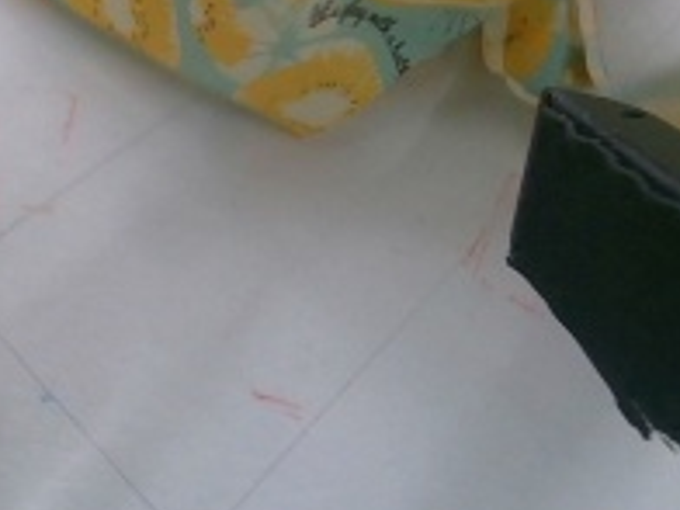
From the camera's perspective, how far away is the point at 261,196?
218 mm

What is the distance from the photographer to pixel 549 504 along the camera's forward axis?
202 mm

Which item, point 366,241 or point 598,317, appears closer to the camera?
point 598,317

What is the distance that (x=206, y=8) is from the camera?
0.21 metres

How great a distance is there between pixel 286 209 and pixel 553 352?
0.08 meters

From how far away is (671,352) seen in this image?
8.9 cm

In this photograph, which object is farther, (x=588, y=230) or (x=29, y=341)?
(x=29, y=341)

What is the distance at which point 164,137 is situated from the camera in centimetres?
21.6

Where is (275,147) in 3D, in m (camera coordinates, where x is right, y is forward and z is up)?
(-0.020, 0.228, 0.033)

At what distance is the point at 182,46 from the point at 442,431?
12.9cm

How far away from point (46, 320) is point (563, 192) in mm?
129

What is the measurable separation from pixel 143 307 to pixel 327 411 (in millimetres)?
53

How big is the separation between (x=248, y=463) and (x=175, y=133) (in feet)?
0.32

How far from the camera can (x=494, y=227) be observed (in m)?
0.24

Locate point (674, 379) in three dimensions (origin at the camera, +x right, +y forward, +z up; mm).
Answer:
(35, 89, -13)

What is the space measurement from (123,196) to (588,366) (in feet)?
0.45

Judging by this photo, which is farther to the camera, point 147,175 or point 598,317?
point 147,175

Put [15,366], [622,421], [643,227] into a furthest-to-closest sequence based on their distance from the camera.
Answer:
[622,421] → [15,366] → [643,227]

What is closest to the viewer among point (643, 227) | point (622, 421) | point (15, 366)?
point (643, 227)

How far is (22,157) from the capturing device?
198 millimetres

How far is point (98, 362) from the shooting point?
0.18 m

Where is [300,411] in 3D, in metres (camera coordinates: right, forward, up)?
(-0.011, 0.191, -0.039)

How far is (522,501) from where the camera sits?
200mm
